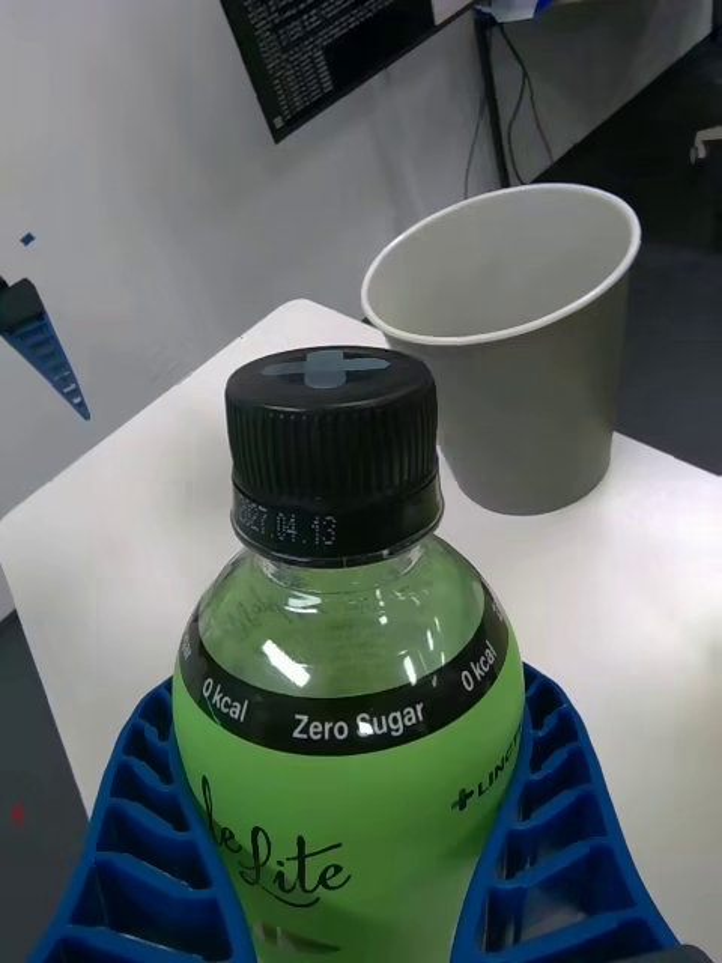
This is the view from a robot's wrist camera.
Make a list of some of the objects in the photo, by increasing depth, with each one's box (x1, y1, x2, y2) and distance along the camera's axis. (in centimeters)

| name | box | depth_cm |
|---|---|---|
| gray paper cup | [363, 184, 641, 515] | 57.2 |
| black monitor | [221, 0, 472, 141] | 136.4 |

